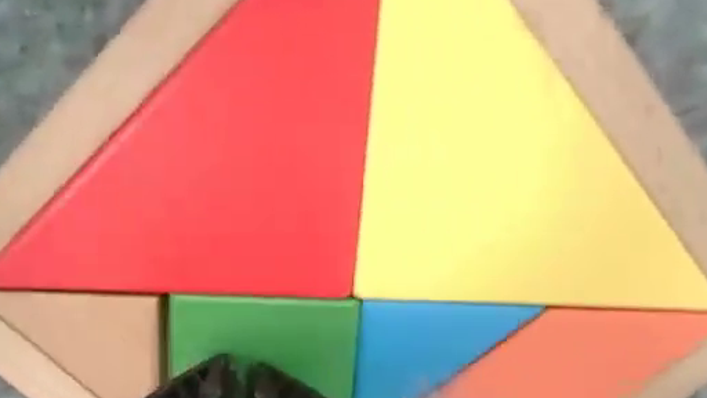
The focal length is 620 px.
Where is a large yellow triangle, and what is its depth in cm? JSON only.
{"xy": [503, 198], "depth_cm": 10.7}
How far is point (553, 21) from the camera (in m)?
0.096
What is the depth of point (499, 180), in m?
0.106
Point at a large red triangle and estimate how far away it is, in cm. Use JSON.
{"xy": [224, 191], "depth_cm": 10.5}
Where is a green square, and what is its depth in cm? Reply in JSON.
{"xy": [307, 336], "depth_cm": 11.6}
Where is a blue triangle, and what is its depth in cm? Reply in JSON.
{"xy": [414, 343], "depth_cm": 11.9}
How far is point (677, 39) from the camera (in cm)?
10.6
